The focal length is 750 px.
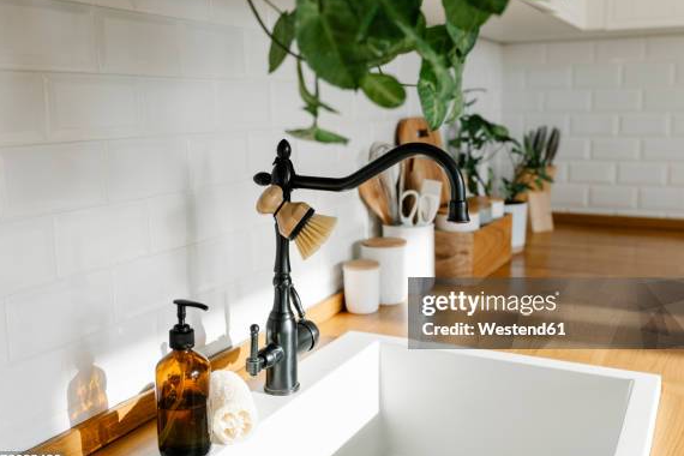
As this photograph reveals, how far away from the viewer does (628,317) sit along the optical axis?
1.45m

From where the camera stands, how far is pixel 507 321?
4.60 feet

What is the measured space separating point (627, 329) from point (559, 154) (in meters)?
1.26

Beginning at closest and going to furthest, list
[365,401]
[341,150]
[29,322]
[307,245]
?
[29,322] → [307,245] → [365,401] → [341,150]

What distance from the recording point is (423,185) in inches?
65.4

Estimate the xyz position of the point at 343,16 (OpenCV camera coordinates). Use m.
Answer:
(0.00, -0.13, 0.45)

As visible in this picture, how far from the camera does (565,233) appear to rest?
7.71 ft

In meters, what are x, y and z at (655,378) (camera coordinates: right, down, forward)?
(0.43, 0.21, 1.04)

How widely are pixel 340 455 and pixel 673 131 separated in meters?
1.78

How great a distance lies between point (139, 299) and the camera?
96 cm

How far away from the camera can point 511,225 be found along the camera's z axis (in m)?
1.97

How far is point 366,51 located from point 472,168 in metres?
1.61

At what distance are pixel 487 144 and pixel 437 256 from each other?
0.87 metres

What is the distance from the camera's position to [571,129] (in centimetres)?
252

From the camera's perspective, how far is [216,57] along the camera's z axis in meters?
1.09

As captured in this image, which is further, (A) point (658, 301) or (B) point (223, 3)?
(A) point (658, 301)

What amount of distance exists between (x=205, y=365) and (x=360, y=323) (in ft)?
1.93

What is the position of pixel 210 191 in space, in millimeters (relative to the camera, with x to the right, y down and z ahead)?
(-191, -53, 1091)

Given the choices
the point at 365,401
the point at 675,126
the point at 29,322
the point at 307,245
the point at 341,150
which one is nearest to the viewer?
the point at 29,322

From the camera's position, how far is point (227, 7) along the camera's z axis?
111cm

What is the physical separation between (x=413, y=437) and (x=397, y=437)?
0.03 meters

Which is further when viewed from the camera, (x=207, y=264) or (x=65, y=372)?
(x=207, y=264)

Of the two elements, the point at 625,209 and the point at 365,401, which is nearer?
the point at 365,401
